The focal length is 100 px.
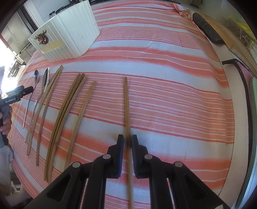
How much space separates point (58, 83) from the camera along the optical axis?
172mm

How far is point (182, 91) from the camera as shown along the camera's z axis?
5.23 inches

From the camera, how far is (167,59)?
153 mm

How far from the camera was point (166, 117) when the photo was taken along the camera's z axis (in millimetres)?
126

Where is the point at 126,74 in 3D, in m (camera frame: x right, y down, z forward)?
(0.000, -0.061, 0.154)

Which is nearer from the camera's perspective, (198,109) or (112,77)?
(198,109)

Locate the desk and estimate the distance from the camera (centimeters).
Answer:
(160, 80), 14.3 centimeters

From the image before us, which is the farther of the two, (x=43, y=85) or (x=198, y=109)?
(x=43, y=85)

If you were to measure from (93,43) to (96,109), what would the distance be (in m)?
0.179

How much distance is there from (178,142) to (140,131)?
5.5 cm

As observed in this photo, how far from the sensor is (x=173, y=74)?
0.143 m

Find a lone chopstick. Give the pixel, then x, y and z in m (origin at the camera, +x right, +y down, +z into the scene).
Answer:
(126, 102), at (0.001, -0.011, 0.140)

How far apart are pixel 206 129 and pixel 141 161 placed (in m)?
0.115

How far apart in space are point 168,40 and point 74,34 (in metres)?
0.206

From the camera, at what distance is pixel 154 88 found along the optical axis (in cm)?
14.1

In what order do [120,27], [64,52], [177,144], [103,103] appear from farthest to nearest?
1. [120,27]
2. [64,52]
3. [103,103]
4. [177,144]

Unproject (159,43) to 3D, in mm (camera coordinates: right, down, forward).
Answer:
(71, -145, 167)

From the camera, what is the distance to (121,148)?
90 millimetres

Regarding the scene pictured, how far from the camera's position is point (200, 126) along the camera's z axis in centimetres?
11.4
